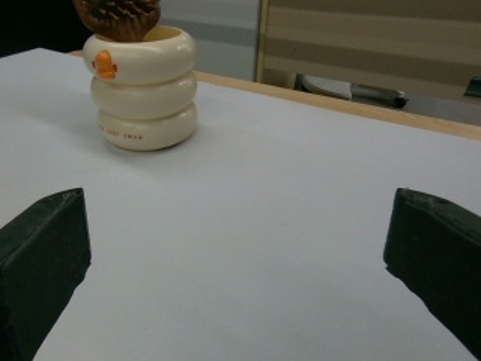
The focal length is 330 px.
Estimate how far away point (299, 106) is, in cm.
40.9
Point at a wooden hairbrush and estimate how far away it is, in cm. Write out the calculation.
Pixel: (119, 18)
Edge pixels: (83, 21), (157, 21)
Size in pixels = 157 − 83 = 74 px
True size ≈ 6.4 cm
Distance = focal length × true size / size in pixels = 330 × 6.4 / 74 = 28.5 cm
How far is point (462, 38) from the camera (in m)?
1.08
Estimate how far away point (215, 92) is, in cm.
44.8
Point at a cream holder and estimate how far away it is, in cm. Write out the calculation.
Pixel: (145, 78)
Edge pixels: (138, 42), (153, 150)
Size in pixels = √((153 − 138)² + (150 − 42)²) = 109 px
True size ≈ 9.4 cm
Distance = focal length × true size / size in pixels = 330 × 9.4 / 109 = 28.5 cm
